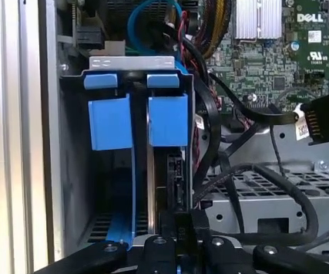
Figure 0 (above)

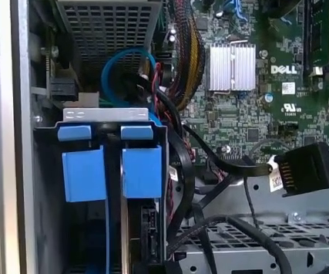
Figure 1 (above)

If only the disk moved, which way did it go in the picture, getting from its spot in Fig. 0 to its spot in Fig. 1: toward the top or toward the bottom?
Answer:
Toward the bottom
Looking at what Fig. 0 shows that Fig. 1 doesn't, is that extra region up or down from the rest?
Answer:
Down
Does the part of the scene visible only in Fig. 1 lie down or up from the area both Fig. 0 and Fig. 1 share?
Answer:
Up
